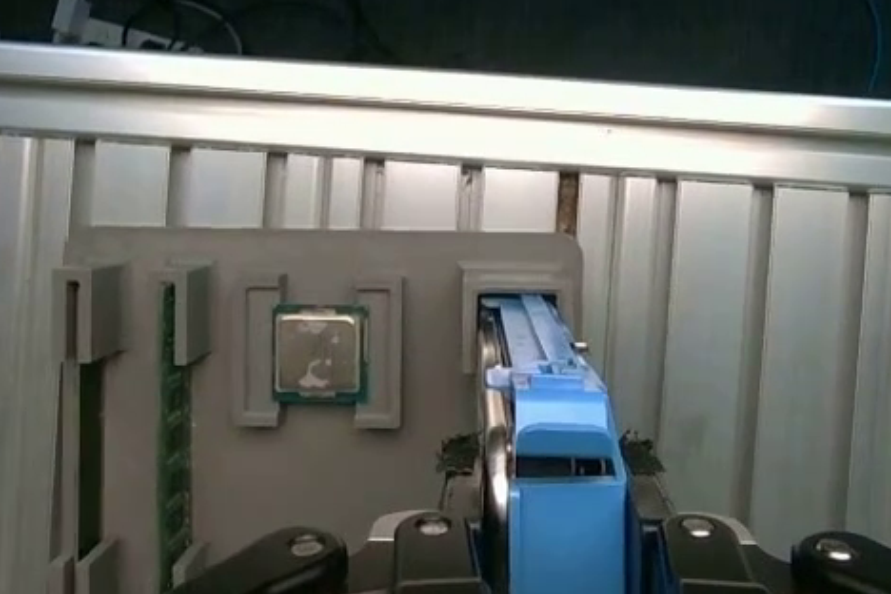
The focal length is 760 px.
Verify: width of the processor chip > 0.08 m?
No
